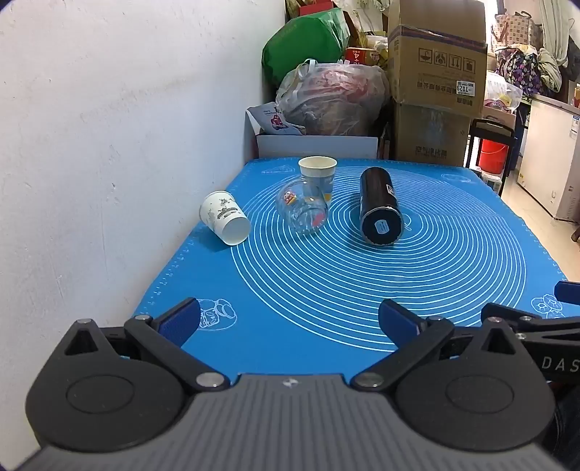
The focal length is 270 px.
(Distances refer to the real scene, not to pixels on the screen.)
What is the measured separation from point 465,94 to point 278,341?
2.447ft

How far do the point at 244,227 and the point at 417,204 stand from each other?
0.34 metres

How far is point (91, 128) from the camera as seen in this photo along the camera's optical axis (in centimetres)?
23.5

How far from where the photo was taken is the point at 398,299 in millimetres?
307

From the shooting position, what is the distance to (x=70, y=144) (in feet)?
0.69

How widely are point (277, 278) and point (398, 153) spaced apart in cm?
64.1

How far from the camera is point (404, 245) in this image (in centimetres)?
39.7

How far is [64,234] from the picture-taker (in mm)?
218

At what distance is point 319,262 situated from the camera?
1.235ft

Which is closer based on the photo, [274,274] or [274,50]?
[274,274]

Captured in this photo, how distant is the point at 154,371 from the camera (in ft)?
0.19

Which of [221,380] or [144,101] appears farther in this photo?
[144,101]

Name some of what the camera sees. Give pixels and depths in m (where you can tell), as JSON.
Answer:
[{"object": "blue-and-yellow paper cup", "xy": [317, 173], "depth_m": 0.460}, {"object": "table stand cardboard boxes", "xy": [434, 73], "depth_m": 0.537}, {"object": "white wall", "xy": [108, 145], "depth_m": 0.272}, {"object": "clear glass cup", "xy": [302, 206]}, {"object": "black flask", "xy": [380, 206], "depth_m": 0.368}, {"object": "blue mat", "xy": [326, 289], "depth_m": 0.332}]

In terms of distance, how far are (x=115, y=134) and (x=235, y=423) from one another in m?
0.36

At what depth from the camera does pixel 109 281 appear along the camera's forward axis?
0.29 metres

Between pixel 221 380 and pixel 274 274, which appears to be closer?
pixel 221 380

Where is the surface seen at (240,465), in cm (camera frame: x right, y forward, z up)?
(-0.9, 3.5, -4.1)

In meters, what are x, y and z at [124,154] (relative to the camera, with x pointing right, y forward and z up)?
(-0.227, 0.303, 0.114)
